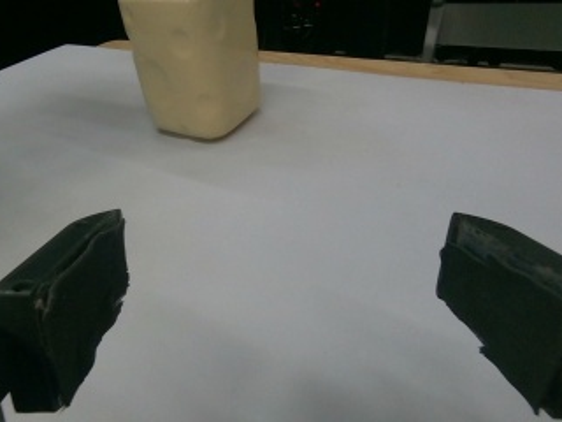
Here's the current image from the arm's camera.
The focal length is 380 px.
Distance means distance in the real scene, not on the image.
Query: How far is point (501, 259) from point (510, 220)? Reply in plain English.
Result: Point (501, 259) and point (510, 220) are 17.6 centimetres apart.
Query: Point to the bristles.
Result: I can't see the bristles here.
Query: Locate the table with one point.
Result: (294, 247)
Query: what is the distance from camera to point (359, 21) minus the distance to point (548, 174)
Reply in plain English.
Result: Relative to point (548, 174), point (359, 21) is further back by 139.0 centimetres.
